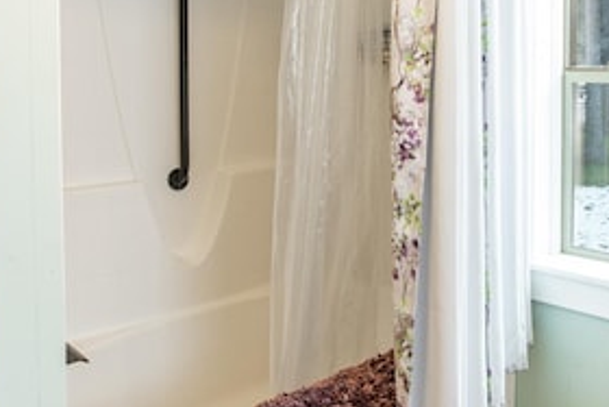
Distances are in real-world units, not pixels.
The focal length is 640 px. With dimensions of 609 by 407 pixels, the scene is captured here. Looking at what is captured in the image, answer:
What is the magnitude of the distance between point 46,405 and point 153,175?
1.45 meters

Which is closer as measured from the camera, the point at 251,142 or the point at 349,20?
the point at 349,20

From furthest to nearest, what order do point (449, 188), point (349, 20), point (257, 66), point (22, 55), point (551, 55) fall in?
point (257, 66), point (551, 55), point (349, 20), point (449, 188), point (22, 55)

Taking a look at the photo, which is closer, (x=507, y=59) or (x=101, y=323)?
(x=507, y=59)

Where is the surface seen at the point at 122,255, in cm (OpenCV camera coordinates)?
(-63, 17, 253)

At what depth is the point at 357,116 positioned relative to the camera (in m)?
1.96

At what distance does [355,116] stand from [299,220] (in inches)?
14.0

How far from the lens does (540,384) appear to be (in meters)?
2.39

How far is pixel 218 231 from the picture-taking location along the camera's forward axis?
271cm

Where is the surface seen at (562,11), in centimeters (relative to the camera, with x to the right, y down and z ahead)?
(98, -72, 223)

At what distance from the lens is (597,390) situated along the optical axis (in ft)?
7.25

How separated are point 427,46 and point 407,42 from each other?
0.16 ft

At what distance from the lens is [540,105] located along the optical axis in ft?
7.45

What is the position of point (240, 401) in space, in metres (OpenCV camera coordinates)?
(-0.21, 0.72, 2.62)

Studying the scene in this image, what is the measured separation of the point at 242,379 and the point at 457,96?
5.32ft

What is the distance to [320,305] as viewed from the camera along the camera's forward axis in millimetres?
2031

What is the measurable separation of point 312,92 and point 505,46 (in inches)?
25.0

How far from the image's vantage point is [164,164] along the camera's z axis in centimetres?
260

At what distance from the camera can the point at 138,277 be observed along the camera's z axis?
2.56 meters

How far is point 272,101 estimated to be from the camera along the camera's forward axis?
2.79 m

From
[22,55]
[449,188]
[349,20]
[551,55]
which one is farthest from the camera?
[551,55]

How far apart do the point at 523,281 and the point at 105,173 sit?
1.54 m

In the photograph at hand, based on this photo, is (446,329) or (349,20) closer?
(446,329)
